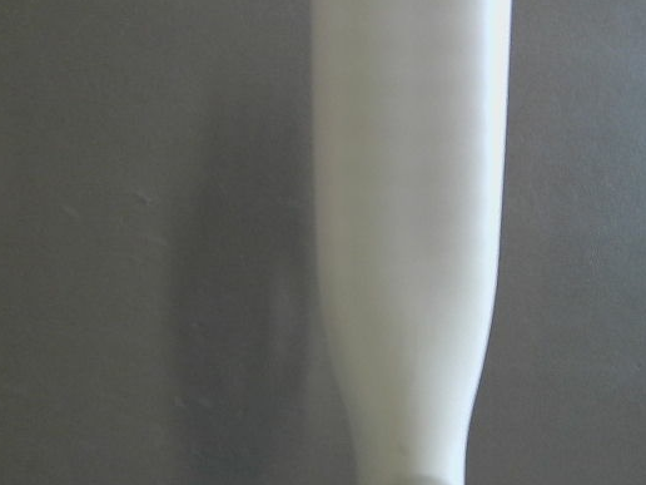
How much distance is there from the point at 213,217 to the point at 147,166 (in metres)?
0.037

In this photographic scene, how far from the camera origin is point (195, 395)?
27.2 cm

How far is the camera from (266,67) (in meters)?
0.259

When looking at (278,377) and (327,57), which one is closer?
(327,57)

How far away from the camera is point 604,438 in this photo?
289mm

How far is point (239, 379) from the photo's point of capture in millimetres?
273

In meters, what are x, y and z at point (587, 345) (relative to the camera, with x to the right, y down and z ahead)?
(0.132, 0.051, 0.284)

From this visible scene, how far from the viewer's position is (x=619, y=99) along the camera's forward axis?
0.272 m

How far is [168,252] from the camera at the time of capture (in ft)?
0.868

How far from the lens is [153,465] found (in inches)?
10.78

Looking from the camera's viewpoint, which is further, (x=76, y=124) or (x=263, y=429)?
(x=263, y=429)

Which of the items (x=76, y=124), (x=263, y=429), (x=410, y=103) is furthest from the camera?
(x=263, y=429)

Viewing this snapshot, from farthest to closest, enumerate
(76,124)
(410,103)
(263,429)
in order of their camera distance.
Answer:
(263,429)
(76,124)
(410,103)

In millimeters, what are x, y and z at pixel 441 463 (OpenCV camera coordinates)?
(24, 45, 118)

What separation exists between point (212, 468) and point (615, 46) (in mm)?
277

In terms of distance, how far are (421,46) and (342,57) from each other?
1.6cm

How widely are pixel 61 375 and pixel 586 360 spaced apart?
0.248 meters

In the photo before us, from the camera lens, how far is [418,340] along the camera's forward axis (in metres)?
0.115

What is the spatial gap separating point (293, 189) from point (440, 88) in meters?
0.159

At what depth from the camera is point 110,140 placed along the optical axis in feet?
0.845

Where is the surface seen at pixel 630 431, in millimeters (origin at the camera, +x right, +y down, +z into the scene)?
(156, 96, 290)

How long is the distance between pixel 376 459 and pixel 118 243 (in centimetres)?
18.1

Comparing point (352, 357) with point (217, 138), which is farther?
point (217, 138)
